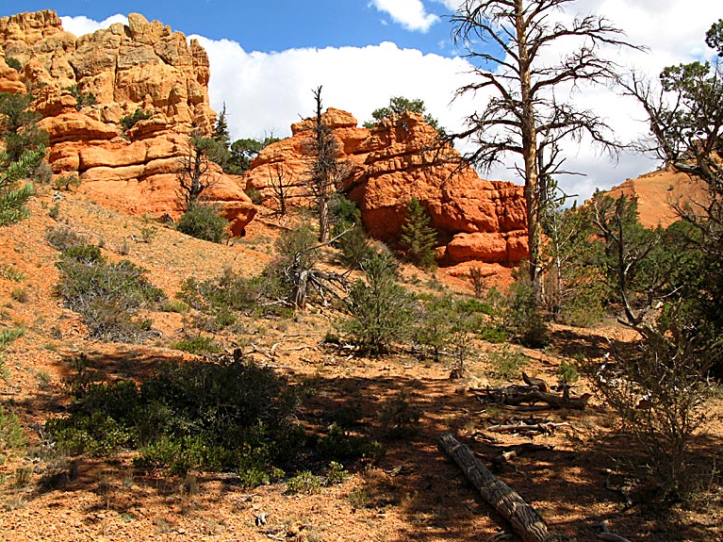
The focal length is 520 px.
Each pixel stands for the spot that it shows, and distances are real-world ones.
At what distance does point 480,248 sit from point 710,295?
17.4 metres

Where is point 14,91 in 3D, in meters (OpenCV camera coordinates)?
(-21.12, -10.91, 31.76)

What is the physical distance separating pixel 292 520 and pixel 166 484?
117 centimetres

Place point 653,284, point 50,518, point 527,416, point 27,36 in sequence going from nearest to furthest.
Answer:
point 50,518 → point 653,284 → point 527,416 → point 27,36

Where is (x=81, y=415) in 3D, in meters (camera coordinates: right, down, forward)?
(-2.85, 1.47, 5.29)

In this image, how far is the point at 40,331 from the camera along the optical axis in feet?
27.4

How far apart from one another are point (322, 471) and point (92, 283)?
7.80 m

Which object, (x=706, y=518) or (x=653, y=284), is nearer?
(x=706, y=518)

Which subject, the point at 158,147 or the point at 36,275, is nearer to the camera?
the point at 36,275

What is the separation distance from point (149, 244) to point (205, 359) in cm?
844

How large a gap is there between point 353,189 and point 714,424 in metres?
26.2

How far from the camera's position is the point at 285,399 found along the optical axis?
5.75m

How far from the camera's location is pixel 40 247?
458 inches

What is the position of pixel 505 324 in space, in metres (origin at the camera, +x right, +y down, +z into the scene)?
(3.17, 1.18, 11.51)

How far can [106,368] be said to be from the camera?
724cm

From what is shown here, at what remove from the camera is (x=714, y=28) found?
35.4 feet

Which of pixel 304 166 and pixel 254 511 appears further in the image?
pixel 304 166

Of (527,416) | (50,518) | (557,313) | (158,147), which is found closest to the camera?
(50,518)

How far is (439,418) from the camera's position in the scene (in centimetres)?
632

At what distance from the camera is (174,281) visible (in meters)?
12.7

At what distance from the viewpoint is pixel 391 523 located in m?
3.87

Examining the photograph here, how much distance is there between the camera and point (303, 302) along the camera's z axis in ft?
42.2

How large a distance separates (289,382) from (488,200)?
70.9 feet
